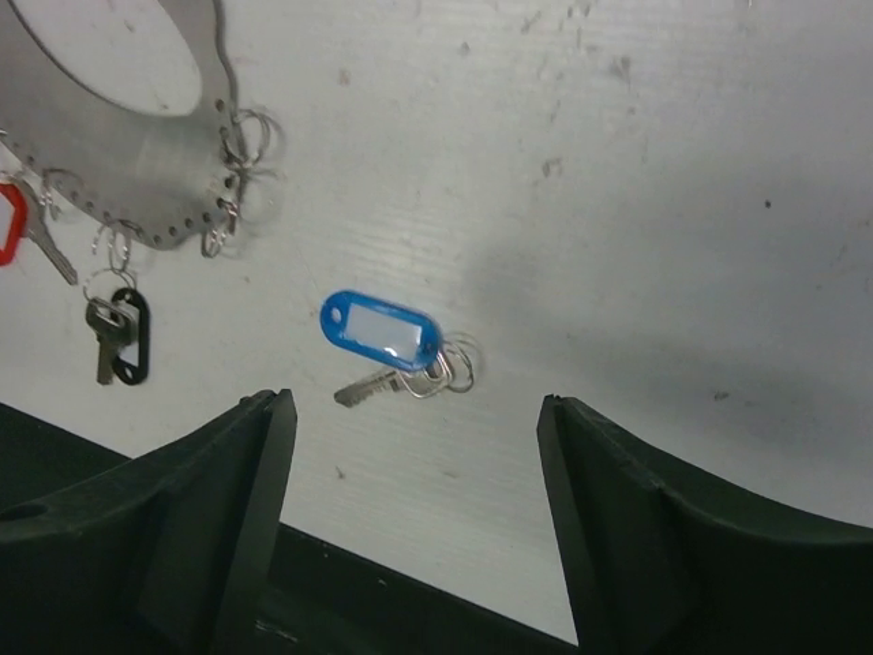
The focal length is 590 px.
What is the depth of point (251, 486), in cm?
11.3
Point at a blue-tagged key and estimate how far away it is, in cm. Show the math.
Position in the image: (389, 333)
Endpoints: (322, 311), (439, 350)
Apparent size = sqrt((439 - 322)**2 + (350 - 311)**2) = 123 px
Real size ~ 4.8 cm
Distance = focal length * real size / apparent size = 590 * 4.8 / 123 = 23.0 cm
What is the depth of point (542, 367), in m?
0.206
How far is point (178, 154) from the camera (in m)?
0.232
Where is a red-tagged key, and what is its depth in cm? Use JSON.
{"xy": [3, 212], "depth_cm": 28.1}
